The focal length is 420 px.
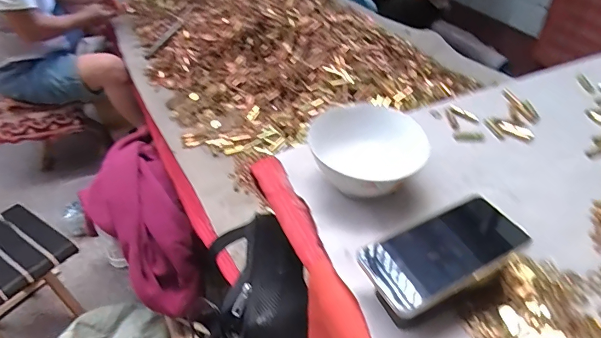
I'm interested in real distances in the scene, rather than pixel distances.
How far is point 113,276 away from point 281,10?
0.913 m

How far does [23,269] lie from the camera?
91.5 cm

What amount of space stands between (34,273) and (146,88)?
0.543 m

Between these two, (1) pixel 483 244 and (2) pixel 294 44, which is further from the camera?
(2) pixel 294 44

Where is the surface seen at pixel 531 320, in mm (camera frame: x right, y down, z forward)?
(224, 146, 408)

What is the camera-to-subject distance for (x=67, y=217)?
1.313m

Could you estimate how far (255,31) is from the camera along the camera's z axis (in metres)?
1.155

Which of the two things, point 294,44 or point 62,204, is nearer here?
point 294,44

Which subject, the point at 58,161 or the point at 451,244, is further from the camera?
the point at 58,161

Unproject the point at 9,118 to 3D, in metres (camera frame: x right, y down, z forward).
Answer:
(-0.951, -0.165, 1.375)

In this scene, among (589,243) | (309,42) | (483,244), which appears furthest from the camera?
(309,42)

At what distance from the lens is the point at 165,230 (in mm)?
960

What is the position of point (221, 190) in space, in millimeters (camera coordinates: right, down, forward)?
(-162, 44, 870)

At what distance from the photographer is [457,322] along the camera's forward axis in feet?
1.359

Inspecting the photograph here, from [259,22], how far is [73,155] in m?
0.907

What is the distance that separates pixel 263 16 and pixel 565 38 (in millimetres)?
1356

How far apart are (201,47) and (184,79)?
4.22 inches

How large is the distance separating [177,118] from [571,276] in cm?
90.1

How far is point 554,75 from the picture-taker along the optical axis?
0.779 m

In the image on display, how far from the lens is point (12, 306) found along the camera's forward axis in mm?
1134

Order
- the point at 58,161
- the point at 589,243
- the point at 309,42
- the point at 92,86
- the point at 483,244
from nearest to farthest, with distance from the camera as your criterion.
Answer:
the point at 483,244 → the point at 589,243 → the point at 309,42 → the point at 92,86 → the point at 58,161

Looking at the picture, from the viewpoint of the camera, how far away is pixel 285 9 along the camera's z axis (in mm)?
1128

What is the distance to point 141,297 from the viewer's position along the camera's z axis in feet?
3.067
